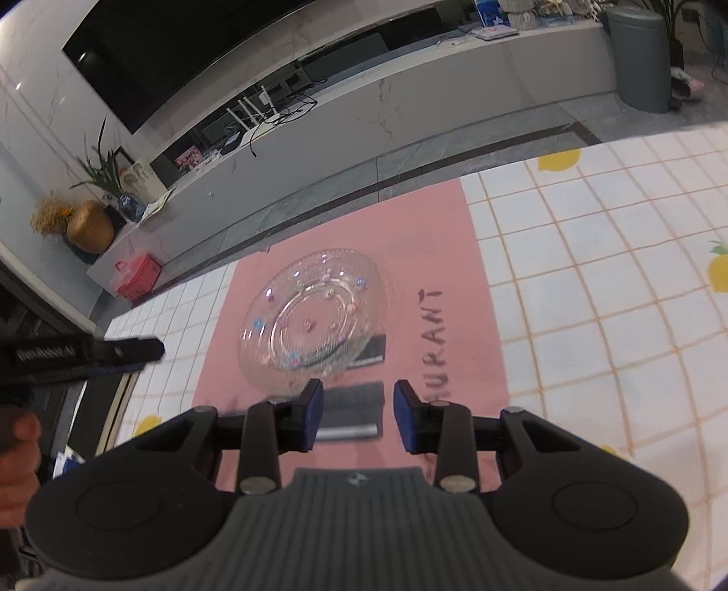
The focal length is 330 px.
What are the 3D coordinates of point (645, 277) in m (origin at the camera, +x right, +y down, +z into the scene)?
(0.197, -0.020, 0.171)

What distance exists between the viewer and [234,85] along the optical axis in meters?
1.190

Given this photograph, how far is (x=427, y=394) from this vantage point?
0.209 m

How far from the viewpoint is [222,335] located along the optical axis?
1.150 feet

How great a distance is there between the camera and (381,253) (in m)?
0.303

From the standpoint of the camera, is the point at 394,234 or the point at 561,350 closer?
the point at 561,350

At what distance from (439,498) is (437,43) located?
1.513 metres

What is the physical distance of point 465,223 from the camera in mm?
277

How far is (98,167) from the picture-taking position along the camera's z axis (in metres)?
1.356

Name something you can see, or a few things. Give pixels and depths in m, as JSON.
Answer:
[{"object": "white checked tablecloth", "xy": [591, 282], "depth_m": 0.193}]

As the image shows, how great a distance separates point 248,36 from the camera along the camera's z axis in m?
0.949

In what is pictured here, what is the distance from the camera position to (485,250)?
0.824 feet

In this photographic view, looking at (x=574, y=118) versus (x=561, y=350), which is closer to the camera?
(x=561, y=350)

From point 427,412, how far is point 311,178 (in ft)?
4.478

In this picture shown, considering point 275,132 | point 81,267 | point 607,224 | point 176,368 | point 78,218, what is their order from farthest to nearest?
point 81,267 → point 78,218 → point 275,132 → point 176,368 → point 607,224

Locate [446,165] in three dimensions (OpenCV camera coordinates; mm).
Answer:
(287, -459, 1023)

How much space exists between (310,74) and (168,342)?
1.303 meters

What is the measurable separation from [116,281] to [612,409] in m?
2.170
